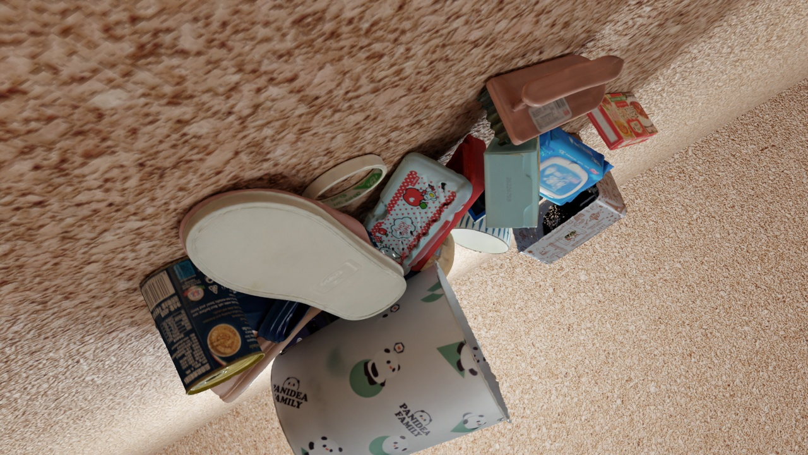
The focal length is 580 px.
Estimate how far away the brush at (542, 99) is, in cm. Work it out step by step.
Edges: (488, 119), (622, 59)
Actual size across the line of sight ≈ 13.8 cm
Size in the image = √((622 - 488)² + (119 - 59)²) = 147 px
Distance = focal length × actual size / size in the image = 580 × 13.8 / 147 = 54.4 cm
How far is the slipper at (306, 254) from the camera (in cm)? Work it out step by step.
Edges: (181, 224), (405, 281)
Actual size across the line of sight ≈ 21.7 cm
Size in the image = √((405 - 181)² + (281 - 224)²) = 231 px
Distance = focal length × actual size / size in the image = 580 × 21.7 / 231 = 54.5 cm
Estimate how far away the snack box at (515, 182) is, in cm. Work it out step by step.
Edges: (511, 143), (511, 228)
Actual size across the line of sight ≈ 8.9 cm
Size in the image = 228 - 143 = 85 px
Distance = focal length × actual size / size in the image = 580 × 8.9 / 85 = 60.7 cm
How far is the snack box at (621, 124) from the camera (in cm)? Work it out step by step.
Edges: (606, 93), (638, 143)
Actual size across the line of sight ≈ 8.5 cm
Size in the image = √((638 - 606)² + (143 - 93)²) = 59 px
Distance = focal length × actual size / size in the image = 580 × 8.5 / 59 = 83.6 cm
